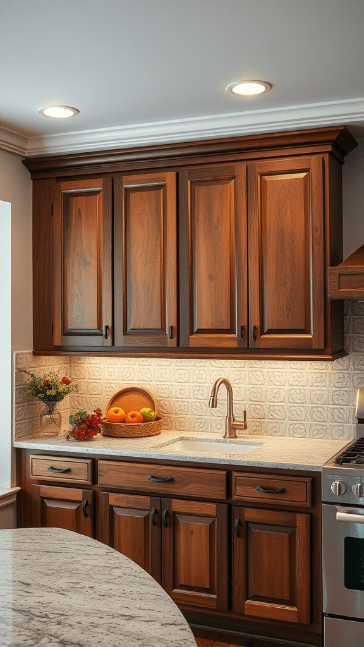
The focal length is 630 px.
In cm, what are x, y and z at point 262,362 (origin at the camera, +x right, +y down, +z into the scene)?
(47, 23, 367)

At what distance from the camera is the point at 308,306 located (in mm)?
3223

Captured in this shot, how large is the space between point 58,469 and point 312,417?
4.80ft

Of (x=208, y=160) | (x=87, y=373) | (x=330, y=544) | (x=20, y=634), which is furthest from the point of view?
(x=87, y=373)

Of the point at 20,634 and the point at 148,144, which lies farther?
the point at 148,144

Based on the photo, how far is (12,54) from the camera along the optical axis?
2502mm

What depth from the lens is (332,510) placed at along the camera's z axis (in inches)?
111

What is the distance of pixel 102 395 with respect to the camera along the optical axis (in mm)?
4125

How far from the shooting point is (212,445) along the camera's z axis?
11.9 ft

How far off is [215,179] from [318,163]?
57 centimetres

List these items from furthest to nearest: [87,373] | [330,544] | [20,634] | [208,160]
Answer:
[87,373] → [208,160] → [330,544] → [20,634]

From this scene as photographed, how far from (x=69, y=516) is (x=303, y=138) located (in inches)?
94.3

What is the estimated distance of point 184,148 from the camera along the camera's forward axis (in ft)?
11.3

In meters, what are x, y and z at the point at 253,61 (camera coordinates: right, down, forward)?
(0.29, -1.08, 2.58)

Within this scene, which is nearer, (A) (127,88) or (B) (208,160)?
(A) (127,88)

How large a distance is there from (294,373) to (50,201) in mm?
1790

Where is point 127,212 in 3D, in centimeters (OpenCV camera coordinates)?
(-32, -64, 363)

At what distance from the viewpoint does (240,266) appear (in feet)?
11.0

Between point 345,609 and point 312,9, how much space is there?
2.45 metres

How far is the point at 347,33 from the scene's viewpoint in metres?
2.33

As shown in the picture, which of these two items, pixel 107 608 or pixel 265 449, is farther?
pixel 265 449

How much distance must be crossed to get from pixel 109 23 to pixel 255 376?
83.7 inches

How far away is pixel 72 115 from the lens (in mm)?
3273
